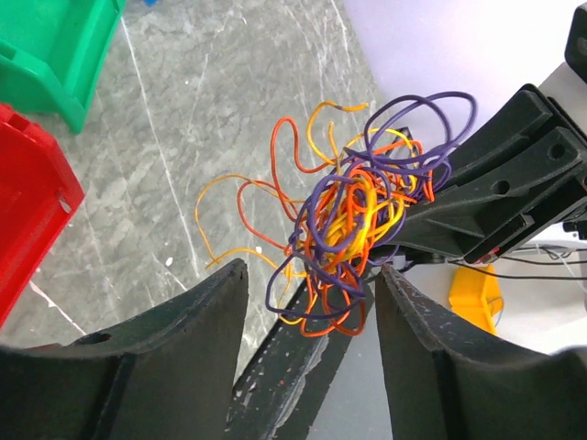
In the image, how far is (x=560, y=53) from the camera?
0.560m

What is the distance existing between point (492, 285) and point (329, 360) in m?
0.529

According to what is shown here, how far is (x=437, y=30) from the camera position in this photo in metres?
0.632

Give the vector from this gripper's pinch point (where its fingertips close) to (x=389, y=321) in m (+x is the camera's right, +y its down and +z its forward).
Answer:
(0.020, 0.010, -0.039)

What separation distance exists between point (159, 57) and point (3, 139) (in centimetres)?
18.6

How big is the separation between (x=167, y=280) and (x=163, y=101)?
16.1 cm

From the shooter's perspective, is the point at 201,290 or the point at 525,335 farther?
the point at 525,335

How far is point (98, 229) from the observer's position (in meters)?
0.311

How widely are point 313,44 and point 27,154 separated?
1.426 feet

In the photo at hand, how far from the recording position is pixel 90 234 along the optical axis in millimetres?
306

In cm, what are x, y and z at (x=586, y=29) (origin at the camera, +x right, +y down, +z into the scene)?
(14.6, -9.5, 18.4)

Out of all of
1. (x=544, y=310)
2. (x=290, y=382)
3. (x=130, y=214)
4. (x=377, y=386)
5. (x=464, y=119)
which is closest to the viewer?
(x=130, y=214)

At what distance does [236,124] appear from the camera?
431mm

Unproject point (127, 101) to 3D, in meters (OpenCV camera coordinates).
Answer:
(-0.137, -0.099, 0.342)

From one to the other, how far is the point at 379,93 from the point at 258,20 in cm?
30.1

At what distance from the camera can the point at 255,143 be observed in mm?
450

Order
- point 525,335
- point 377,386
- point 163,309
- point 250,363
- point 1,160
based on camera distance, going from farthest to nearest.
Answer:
point 525,335, point 377,386, point 250,363, point 1,160, point 163,309

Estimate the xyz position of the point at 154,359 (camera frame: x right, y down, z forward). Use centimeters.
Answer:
(-2.4, 2.4, 7.1)

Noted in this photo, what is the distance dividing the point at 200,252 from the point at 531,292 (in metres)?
1.013

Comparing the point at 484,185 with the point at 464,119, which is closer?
the point at 484,185

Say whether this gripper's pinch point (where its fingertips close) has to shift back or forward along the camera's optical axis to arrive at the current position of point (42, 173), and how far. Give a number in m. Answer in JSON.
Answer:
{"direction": "forward", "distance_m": 0.093}

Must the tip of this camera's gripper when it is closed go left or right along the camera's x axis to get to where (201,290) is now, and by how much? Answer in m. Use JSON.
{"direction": "left", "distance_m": 0.032}

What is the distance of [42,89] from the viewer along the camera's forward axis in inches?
9.16

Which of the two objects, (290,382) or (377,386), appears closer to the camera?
(290,382)

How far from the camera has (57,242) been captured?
0.289m

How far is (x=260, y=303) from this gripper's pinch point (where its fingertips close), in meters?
0.288

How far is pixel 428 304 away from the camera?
0.097m
